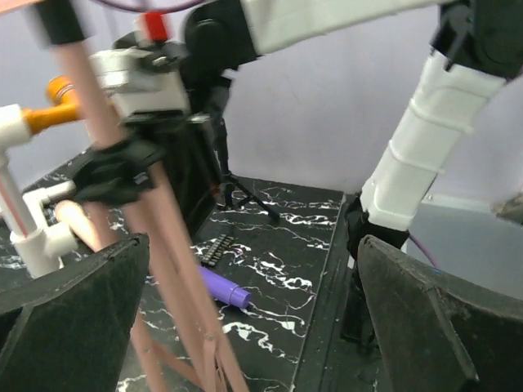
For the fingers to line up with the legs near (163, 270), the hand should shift 2.7 inches left.
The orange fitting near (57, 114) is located 12.3 inches from the end effector's fingertips.
